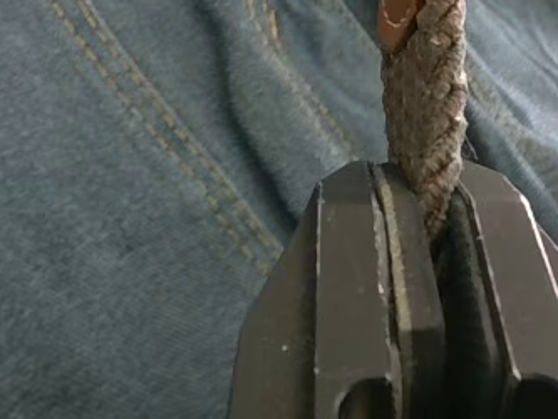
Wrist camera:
pixel (217,317) z-depth ... 6 inches
lens-to-pixel (235,49) distance ... 7 inches
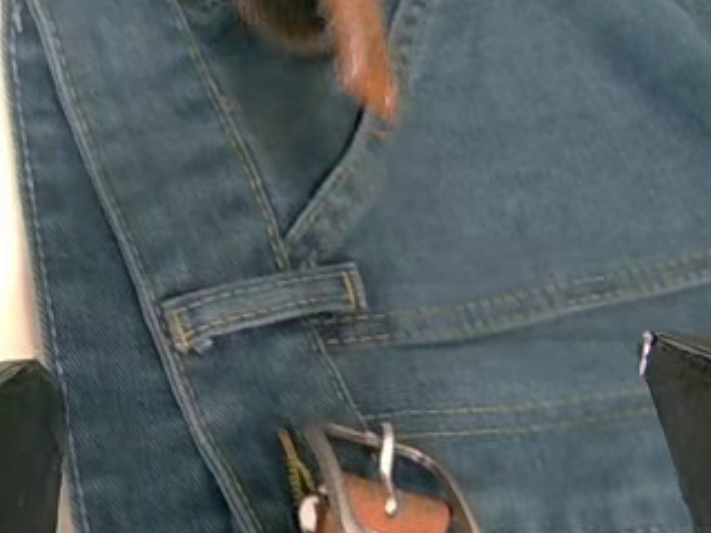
pixel (422,179) z-depth ... 10 inches
lens-to-pixel (259,219) distance ... 9 inches
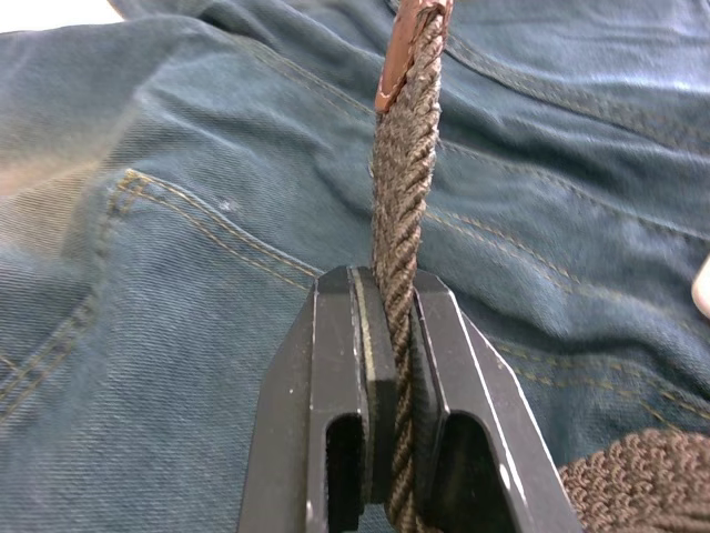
pixel (159,174) z-depth ... 7 inches
lens-to-pixel (406,265) distance ... 3 inches
